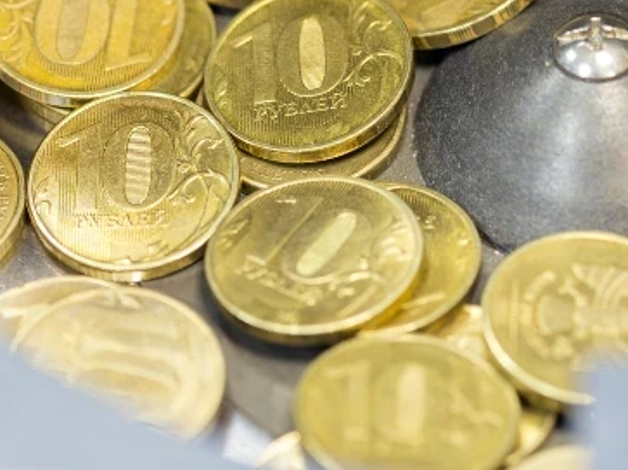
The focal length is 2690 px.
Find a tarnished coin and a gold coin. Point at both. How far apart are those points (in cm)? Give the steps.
Tarnished coin: pixel (585, 311), depth ≈ 27.0 cm
Gold coin: pixel (314, 260), depth ≈ 27.7 cm
Gap across the image ≈ 2.8 cm
Depth gap = 27.7 - 27.0 = 0.7 cm
Distance = sqrt(gap across the image^2 + depth gap^2) = sqrt(2.8^2 + 0.7^2) = 2.9 cm
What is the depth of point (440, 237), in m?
0.283
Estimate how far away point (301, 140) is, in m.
0.293
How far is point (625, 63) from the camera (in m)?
0.297
